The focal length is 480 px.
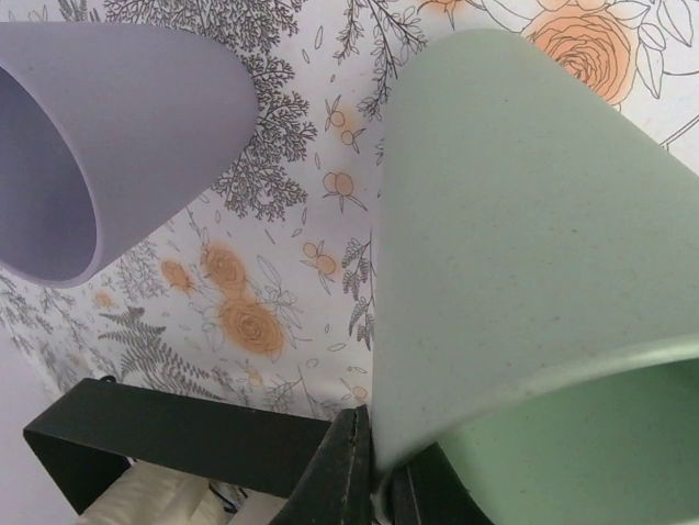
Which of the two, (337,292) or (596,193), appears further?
(337,292)

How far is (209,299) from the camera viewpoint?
0.299 meters

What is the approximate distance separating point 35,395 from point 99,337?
5.47 inches

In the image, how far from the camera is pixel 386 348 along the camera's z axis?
0.086 meters

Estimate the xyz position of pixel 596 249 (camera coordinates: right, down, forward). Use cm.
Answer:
(3.5, -0.2, 6.5)

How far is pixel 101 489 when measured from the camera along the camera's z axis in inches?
15.14

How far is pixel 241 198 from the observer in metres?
0.249

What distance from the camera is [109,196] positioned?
0.439 feet

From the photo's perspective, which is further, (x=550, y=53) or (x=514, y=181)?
(x=550, y=53)

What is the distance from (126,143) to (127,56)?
3.5cm

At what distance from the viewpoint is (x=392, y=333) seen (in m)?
0.086

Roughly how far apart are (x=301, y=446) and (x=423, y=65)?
0.203 metres

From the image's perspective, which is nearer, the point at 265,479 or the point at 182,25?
the point at 182,25

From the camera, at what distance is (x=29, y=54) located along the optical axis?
0.408ft

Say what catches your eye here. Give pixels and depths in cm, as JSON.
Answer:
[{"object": "mint-green tumbler", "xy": [584, 275], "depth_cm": 6.2}, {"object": "lavender tumbler", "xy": [69, 131], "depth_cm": 12.2}]

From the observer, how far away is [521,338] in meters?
0.060

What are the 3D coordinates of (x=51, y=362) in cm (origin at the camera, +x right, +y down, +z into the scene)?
(-25.7, 8.7, 41.8)

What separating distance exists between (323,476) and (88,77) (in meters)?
0.126
